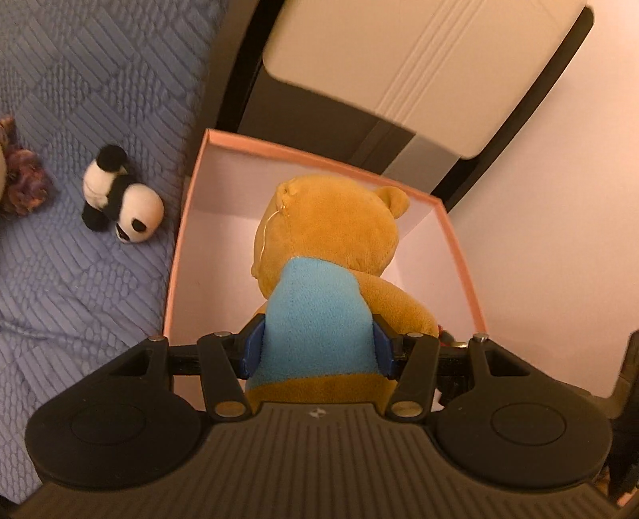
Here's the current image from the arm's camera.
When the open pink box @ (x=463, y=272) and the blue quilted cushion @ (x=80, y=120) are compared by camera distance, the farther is the open pink box.
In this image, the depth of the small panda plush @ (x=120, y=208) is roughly 10.1 in.
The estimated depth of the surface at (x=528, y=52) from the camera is 9.1 in.
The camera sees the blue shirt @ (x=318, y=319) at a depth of 4.7 in.
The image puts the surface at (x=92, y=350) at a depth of 8.4 in.
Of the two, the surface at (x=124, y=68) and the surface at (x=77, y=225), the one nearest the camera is the surface at (x=124, y=68).
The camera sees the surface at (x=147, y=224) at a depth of 10.6 in.
